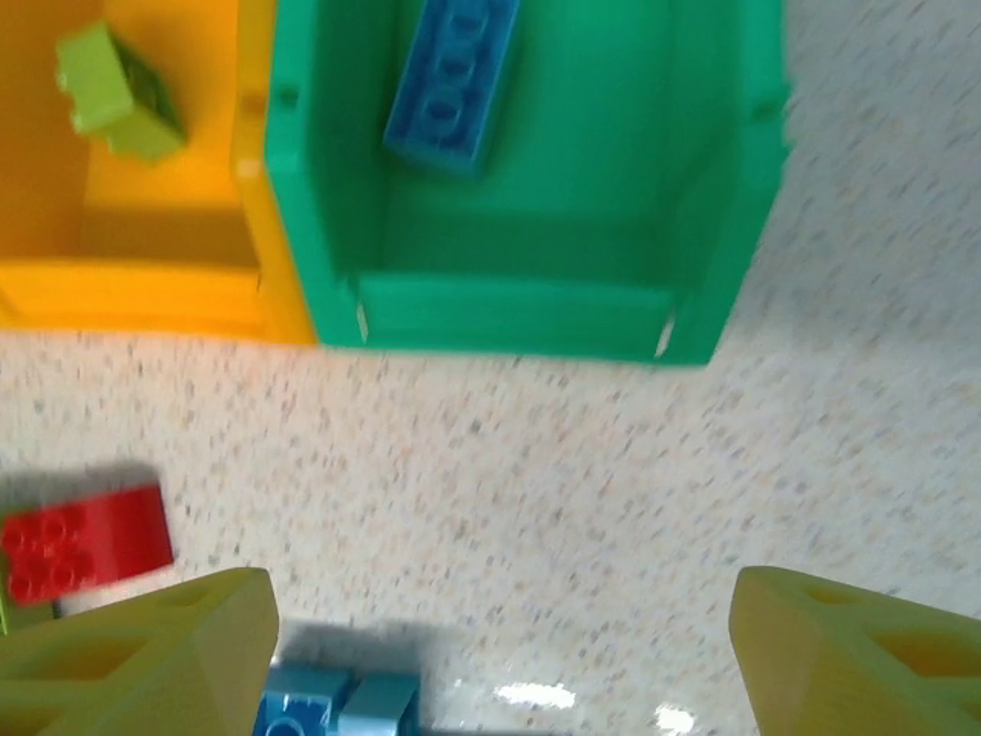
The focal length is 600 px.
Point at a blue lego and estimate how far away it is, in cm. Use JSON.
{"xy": [448, 100], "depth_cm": 19.8}
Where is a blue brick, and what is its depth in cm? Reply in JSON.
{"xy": [304, 698], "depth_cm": 19.7}
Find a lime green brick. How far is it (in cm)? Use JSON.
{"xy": [124, 108], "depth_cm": 19.8}
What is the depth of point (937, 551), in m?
0.199
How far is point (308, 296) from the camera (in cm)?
17.4
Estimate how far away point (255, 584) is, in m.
0.087
